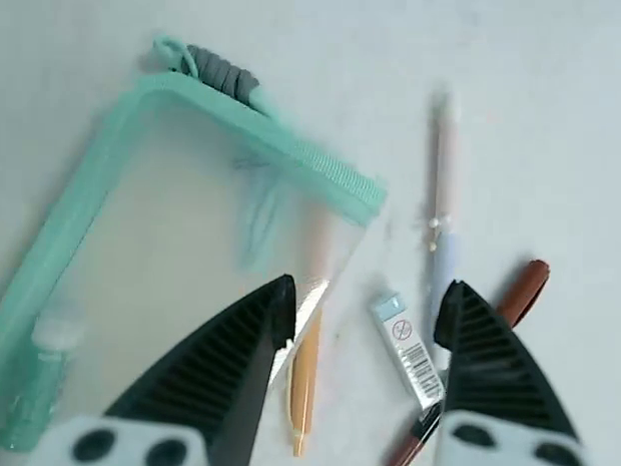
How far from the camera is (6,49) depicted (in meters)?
0.22

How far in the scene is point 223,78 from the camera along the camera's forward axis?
226mm

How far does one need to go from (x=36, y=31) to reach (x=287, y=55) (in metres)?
0.12

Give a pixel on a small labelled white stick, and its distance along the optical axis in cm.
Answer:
(405, 346), 23.1 cm

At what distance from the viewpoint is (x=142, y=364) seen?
9.09 inches

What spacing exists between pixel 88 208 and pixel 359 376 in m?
0.16

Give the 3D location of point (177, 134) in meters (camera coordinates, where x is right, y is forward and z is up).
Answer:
(-0.067, 0.231, 0.050)

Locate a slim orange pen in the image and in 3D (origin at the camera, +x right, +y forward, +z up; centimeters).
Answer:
(302,395), at (-0.4, 23.3, -8.4)

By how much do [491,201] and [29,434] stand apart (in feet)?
0.86

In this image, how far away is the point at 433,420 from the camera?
0.24 m

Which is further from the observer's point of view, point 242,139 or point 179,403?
point 242,139

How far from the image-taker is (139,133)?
9.01 inches

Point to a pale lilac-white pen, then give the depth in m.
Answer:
(442,216), 0.243 m

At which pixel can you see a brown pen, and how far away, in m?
(515, 292), 0.246 m

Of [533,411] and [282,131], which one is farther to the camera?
[282,131]

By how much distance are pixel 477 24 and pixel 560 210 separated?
11.4 centimetres

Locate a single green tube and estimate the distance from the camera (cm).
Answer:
[34, 395], 21.6 cm

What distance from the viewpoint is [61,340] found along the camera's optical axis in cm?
22.4

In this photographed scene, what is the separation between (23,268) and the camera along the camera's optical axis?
22.0cm

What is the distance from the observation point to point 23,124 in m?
0.22

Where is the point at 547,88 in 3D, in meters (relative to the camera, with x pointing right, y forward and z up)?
(0.134, 0.255, 0.082)
